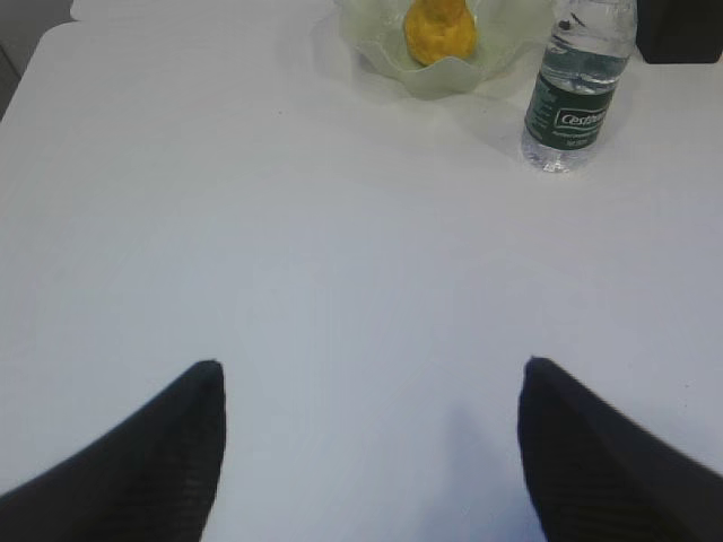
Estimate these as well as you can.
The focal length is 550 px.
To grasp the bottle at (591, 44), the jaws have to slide right.
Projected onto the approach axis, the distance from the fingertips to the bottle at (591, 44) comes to 30.8 centimeters.
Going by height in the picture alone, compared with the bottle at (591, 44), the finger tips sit lower.
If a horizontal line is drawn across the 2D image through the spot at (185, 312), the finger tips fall below it.
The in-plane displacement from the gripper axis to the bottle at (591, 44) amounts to 15.2 centimeters to the right and 6.8 centimeters up.
